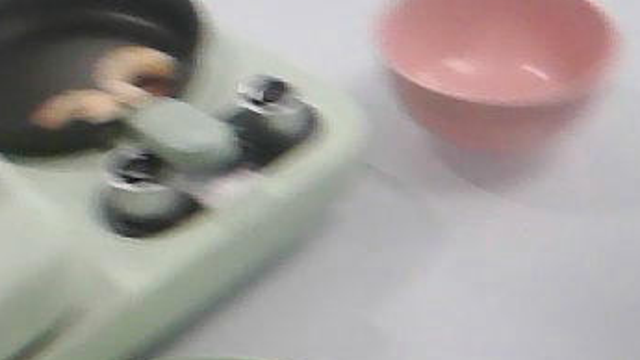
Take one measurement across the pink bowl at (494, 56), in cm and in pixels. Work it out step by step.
Real size ~ 12.1 cm
Edge pixels: (388, 63), (607, 63)
Size in the image = 607 - 388 = 219 px
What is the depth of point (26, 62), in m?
0.540
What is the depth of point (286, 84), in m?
0.465
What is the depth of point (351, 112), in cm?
47.9
